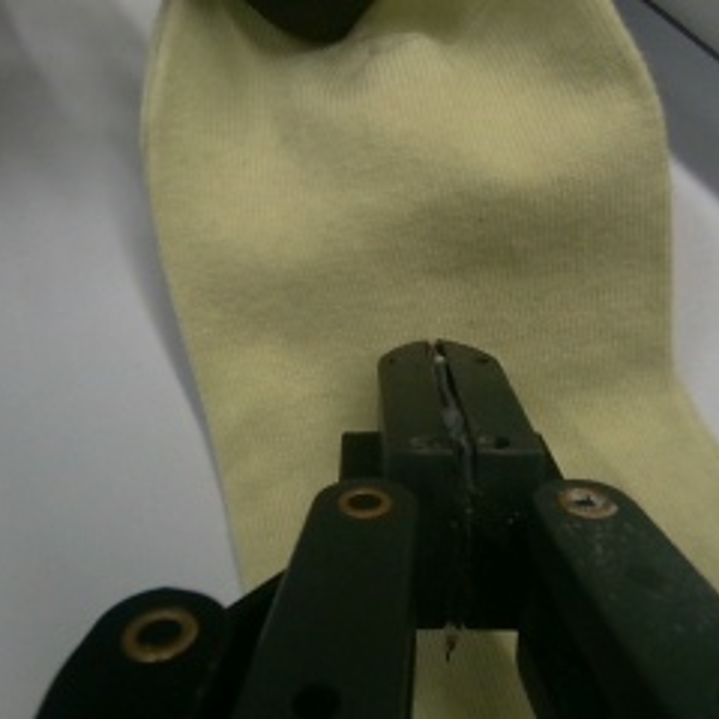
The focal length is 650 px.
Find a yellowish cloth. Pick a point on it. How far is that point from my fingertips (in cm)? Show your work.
Where the fingertips would meet: pixel (427, 409), depth ≈ 11.2 cm
Yellowish cloth: pixel (489, 127), depth ≈ 11.4 cm
Forward = object depth − fingertip depth = 11.4 − 11.2 = 0.2 cm
Right of the fingertips ≈ 1.1 cm
Down from the fingertips ≈ -4.9 cm
Distance = √(forward² + right² + down²) = √(0.2² + 1.1² + (-4.9)²) = 5.0 cm
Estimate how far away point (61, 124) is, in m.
0.15
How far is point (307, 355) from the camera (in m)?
0.11
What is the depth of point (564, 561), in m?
0.06
